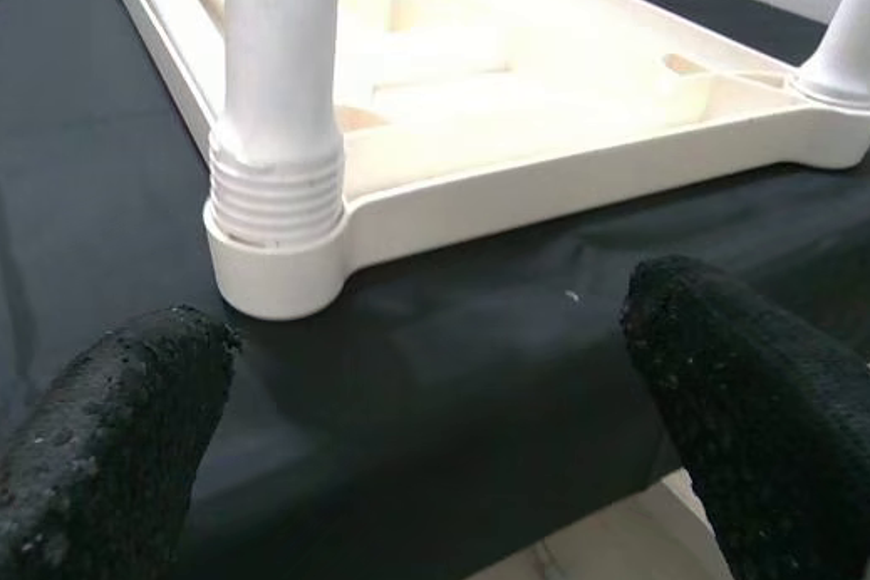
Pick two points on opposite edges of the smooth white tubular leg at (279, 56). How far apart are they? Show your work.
True size ≈ 3.3 cm
Edges: (227, 56), (334, 56)
Size in pixels = 334 - 227 = 107 px
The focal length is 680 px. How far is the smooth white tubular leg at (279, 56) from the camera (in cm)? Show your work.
Distance = focal length · true size / size in pixels = 680 · 3.3 / 107 = 21.0 cm
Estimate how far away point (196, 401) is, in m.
0.087
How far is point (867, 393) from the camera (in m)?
0.065
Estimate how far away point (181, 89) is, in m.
0.381
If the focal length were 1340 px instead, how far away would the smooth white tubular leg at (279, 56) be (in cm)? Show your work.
Distance = focal length · true size / size in pixels = 1340 · 3.3 / 107 = 41.3 cm
